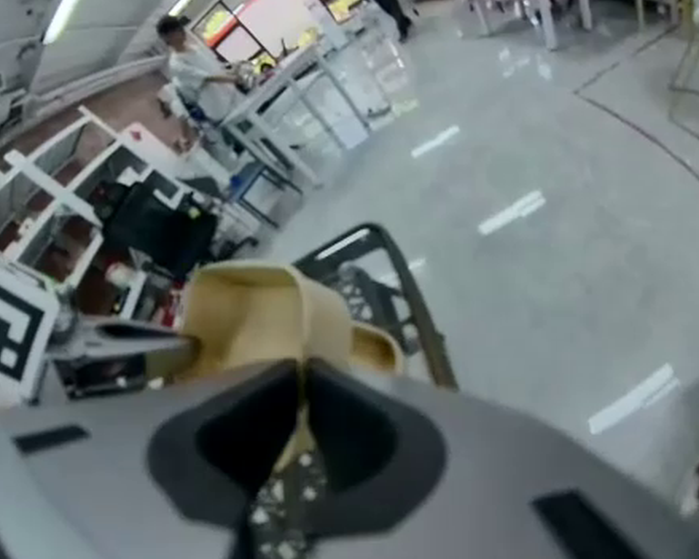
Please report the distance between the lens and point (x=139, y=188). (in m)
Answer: 1.27
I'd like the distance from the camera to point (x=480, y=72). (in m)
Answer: 1.25
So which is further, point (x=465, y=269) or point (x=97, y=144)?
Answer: point (x=97, y=144)
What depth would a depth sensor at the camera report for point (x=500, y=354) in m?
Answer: 0.73
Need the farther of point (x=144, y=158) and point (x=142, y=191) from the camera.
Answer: point (x=144, y=158)
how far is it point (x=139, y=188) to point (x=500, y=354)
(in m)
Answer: 2.29
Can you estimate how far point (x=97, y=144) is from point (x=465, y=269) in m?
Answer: 3.85
